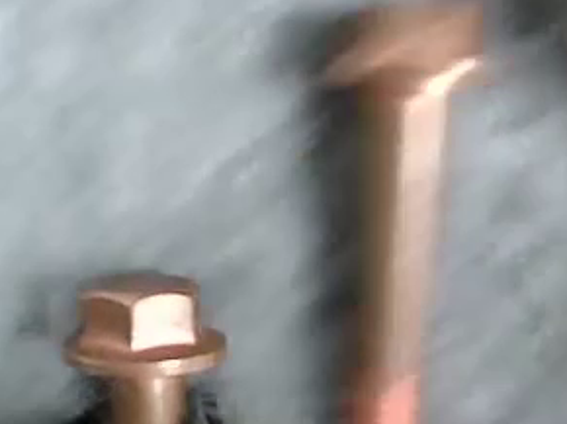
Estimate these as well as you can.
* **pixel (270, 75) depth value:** 4.6 in
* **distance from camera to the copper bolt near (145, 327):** 4.3 in
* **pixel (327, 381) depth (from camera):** 4.8 in
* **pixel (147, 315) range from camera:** 4.3 in
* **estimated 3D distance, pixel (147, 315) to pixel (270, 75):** 1.4 in
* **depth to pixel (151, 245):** 4.7 in
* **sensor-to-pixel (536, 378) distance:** 4.9 in
